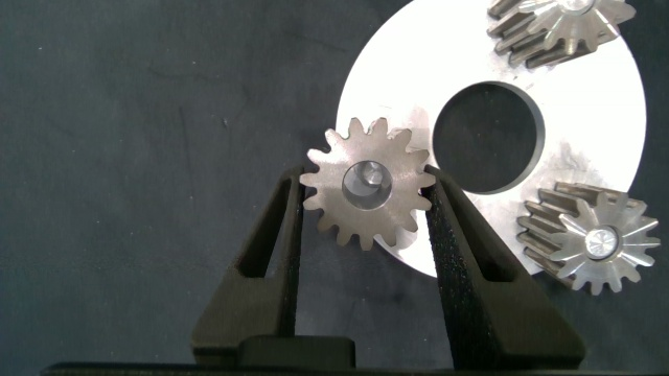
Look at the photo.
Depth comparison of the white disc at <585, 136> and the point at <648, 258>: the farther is the white disc at <585, 136>.
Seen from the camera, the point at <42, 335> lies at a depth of 18.1 cm.
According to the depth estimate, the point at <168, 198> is 16.8 cm from the camera.
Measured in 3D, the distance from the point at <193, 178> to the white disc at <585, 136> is 18.4 cm.
